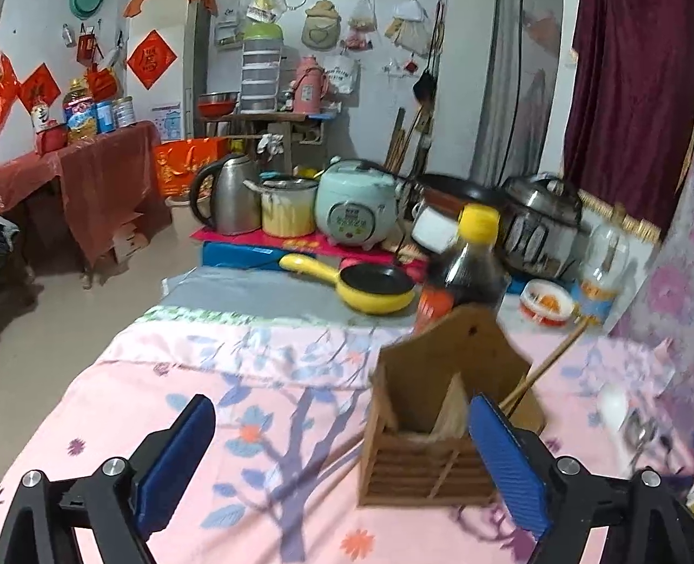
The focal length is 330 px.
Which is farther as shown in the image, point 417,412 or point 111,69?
point 111,69

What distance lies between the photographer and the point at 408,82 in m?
1.937

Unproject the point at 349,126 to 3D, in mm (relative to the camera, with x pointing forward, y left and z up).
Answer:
(2148, -17, 1091)

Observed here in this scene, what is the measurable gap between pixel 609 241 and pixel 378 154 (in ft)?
6.258

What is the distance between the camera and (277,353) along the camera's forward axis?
468mm

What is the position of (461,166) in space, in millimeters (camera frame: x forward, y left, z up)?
(2042, -763, 782)

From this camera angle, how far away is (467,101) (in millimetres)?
1806

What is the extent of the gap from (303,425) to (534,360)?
39.3 cm

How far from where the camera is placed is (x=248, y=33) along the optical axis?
5.002 feet

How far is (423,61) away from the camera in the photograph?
1.837 metres

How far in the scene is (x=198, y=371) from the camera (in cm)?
41.6

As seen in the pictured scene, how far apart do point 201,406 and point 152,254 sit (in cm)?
201.5

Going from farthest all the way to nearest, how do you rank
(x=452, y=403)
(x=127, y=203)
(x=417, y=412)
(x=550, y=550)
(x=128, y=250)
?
(x=128, y=250), (x=127, y=203), (x=417, y=412), (x=452, y=403), (x=550, y=550)

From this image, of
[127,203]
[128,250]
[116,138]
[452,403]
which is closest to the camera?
[452,403]

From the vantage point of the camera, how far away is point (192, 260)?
1.734 meters

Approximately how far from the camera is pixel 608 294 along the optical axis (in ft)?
1.827

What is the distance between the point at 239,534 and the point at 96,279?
5.975 feet

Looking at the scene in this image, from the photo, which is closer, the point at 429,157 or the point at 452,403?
the point at 452,403

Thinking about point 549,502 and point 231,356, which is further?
point 231,356

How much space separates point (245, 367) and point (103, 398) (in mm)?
213

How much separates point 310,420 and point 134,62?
253.9cm

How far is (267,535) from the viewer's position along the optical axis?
0.751 ft

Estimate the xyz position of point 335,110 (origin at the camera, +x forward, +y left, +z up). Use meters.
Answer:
(1.934, 0.073, 1.107)
